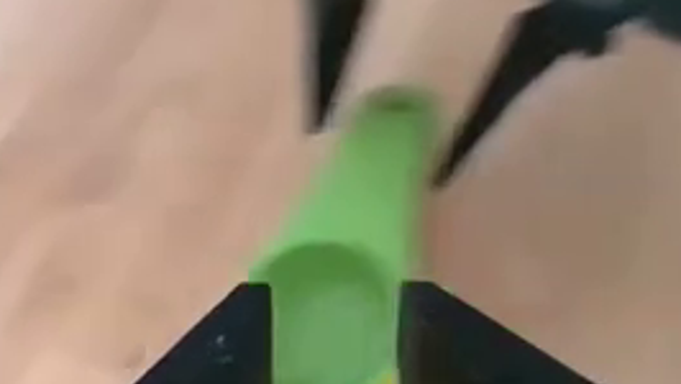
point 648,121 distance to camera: 0.359 meters
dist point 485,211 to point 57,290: 0.197 meters
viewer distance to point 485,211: 0.354 meters
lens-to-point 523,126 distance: 0.369 meters
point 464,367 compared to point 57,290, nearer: Point 464,367
